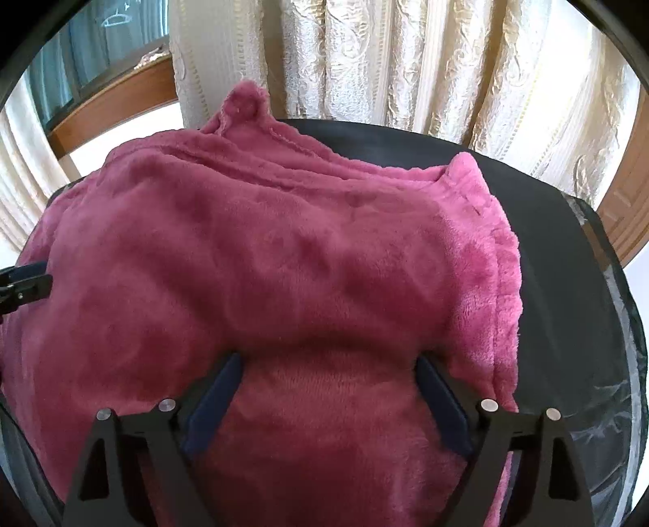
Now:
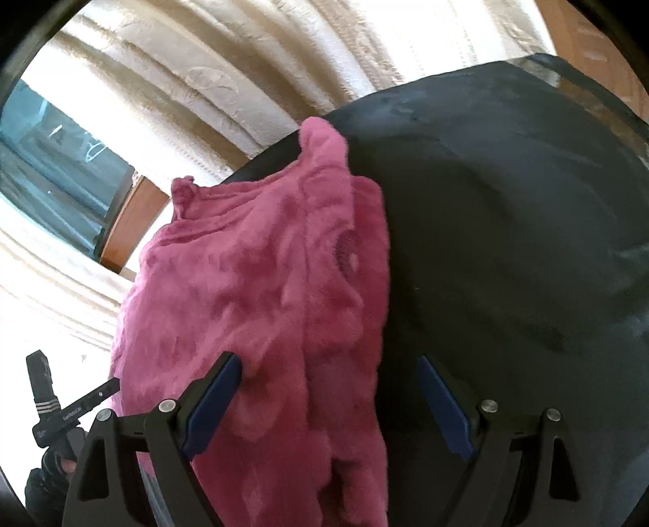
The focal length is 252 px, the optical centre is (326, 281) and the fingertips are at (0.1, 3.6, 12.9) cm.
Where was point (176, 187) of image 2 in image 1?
[242, 93]
